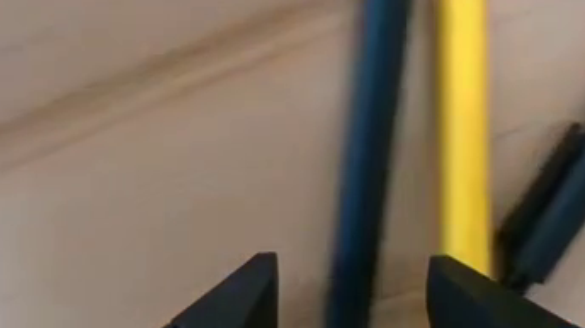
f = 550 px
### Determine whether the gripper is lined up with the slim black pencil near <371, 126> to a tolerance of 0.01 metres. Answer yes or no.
No.

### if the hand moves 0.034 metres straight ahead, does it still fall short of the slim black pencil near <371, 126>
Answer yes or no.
No.

